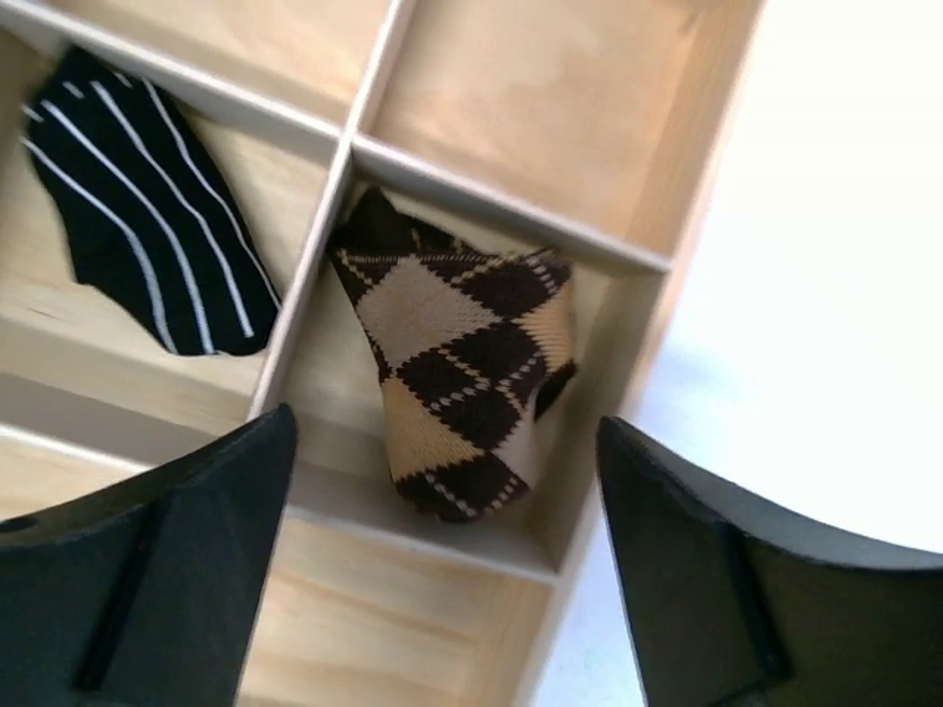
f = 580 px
How wide should I open the fingers to get around the sock located at (x=158, y=236) (millimetres)? -> 49 millimeters
For the sock located at (x=158, y=236) and the wooden divider tray located at (x=525, y=124), whose distance to the camera is larger? -> The wooden divider tray
